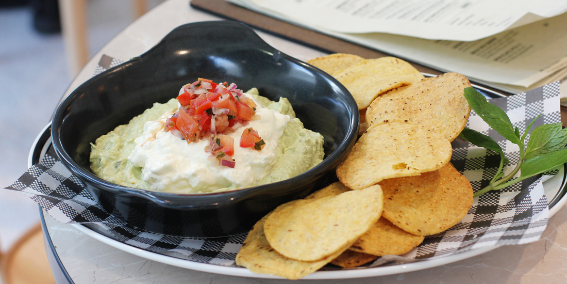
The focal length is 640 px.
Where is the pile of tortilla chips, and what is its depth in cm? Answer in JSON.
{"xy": [375, 176], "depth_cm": 30.8}
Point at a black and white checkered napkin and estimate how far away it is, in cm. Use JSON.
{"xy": [459, 238], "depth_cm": 30.2}
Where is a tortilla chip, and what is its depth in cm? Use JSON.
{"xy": [322, 223], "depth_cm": 28.9}
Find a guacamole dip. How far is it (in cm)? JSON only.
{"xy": [192, 159], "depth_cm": 33.6}
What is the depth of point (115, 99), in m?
0.389
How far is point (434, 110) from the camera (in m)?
0.354
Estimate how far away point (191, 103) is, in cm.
35.0
